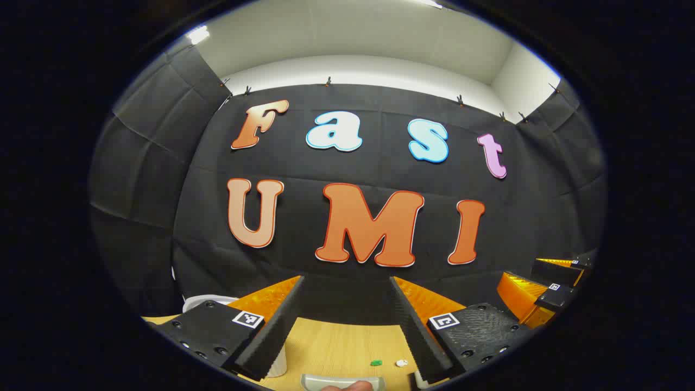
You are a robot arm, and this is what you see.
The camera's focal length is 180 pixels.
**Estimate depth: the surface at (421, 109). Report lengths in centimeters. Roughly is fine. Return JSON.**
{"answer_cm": 65}

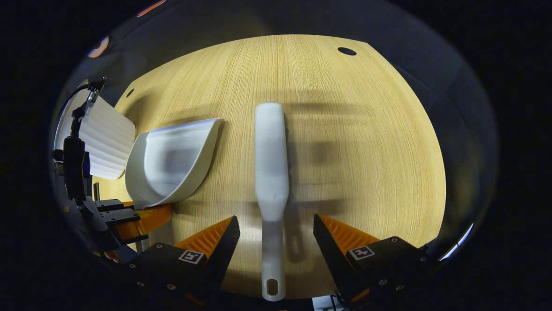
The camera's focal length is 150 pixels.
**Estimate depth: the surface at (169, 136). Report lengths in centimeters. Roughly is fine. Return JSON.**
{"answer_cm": 23}

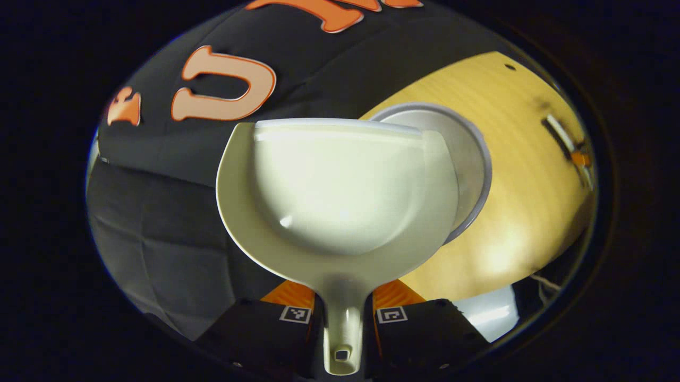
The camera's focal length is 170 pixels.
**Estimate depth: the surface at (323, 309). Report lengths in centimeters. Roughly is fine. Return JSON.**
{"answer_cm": 8}

